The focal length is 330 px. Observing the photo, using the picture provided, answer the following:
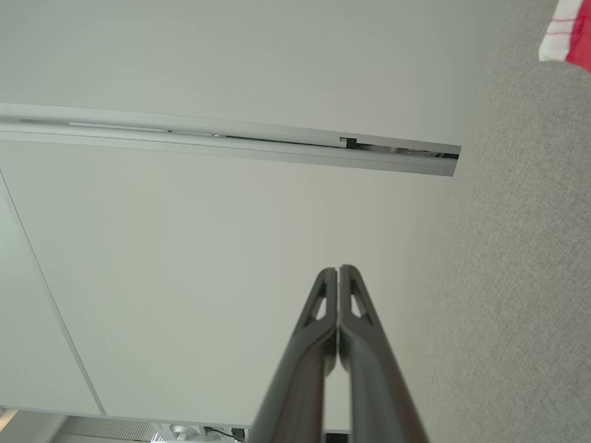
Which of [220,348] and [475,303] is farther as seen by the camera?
[220,348]

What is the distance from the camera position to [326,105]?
2.164 feet

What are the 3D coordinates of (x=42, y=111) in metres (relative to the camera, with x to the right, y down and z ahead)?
(-0.515, -0.224, 0.734)

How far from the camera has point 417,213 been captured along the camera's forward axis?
0.712m

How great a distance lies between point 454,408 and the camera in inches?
10.43

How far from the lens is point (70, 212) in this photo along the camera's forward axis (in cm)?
81.3

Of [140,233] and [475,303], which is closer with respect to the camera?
[475,303]

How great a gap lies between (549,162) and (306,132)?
0.535 meters

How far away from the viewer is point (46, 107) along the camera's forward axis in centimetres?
73.0

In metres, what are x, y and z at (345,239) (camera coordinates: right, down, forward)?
(0.118, 0.043, 0.759)

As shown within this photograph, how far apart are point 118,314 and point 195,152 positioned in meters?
0.510

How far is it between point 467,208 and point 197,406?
3.444 ft

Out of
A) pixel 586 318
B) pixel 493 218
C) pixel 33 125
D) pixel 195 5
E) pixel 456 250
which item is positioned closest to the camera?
pixel 586 318

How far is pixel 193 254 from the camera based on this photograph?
82.4 centimetres

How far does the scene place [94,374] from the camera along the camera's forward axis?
3.278 feet

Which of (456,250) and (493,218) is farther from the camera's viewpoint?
(456,250)

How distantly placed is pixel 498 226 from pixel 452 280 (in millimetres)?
91

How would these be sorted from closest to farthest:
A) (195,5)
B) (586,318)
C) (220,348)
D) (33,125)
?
(586,318)
(195,5)
(33,125)
(220,348)

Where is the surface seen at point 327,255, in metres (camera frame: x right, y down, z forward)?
(0.078, 0.081, 0.781)

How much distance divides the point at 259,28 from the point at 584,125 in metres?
0.590

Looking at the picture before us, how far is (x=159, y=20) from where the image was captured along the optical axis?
2.111 feet

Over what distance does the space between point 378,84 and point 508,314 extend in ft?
1.755

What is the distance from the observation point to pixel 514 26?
257 millimetres
